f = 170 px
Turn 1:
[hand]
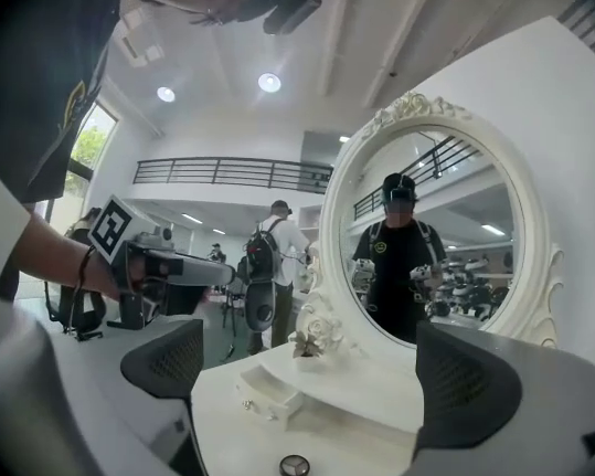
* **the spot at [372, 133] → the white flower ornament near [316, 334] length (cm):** 59.1
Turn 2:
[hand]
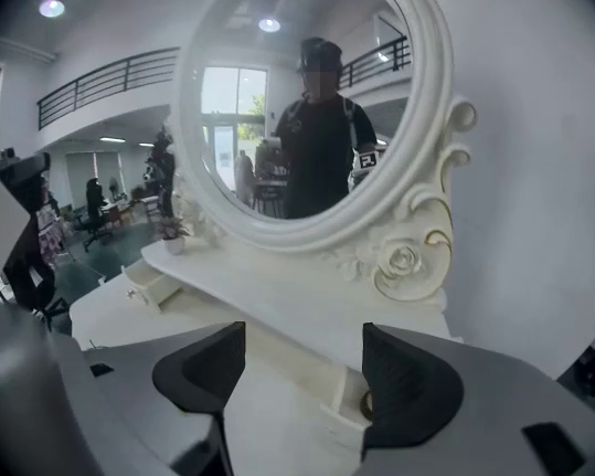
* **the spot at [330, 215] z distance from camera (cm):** 26.5
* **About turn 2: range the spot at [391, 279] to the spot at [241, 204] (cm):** 34.1
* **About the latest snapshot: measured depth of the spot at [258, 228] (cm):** 33.3
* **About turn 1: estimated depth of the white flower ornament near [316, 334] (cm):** 40.5
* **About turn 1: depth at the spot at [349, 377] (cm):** 32.4
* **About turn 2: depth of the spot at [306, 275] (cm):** 30.7
